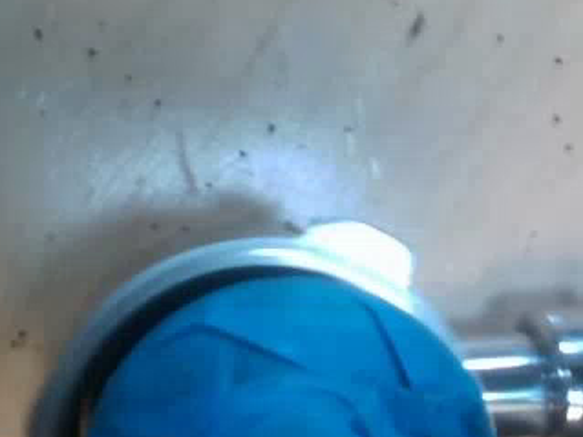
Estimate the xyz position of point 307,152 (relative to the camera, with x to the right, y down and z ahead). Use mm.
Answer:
(3, -10, 176)

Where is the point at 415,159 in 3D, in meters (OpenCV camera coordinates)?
(0.020, -0.009, 0.180)

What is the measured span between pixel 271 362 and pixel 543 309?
7.8cm

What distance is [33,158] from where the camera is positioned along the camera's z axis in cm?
16.7

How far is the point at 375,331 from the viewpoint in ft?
0.402

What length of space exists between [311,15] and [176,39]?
2.1 centimetres

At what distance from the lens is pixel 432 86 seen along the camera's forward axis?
180mm

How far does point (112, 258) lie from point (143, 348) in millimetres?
48

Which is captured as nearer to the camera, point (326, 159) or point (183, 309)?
point (183, 309)

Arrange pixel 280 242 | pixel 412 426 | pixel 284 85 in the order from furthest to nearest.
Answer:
pixel 284 85, pixel 280 242, pixel 412 426

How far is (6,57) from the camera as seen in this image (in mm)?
165

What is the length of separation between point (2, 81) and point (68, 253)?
2.7 cm

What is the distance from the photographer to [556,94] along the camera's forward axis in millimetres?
184

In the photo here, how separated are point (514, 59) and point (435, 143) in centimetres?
1.8

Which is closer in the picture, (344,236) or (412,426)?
(412,426)

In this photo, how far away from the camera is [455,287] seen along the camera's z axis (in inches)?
7.19

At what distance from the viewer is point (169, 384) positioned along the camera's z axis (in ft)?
0.386

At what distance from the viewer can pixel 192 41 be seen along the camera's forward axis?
0.171m

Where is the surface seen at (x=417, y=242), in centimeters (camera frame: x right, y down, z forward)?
(2.0, 0.4, 18.1)

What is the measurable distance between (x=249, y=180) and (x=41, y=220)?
33 millimetres

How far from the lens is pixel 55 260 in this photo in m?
0.169

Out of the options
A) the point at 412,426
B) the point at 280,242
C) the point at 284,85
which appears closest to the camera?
the point at 412,426

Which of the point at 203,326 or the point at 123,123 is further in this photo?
the point at 123,123
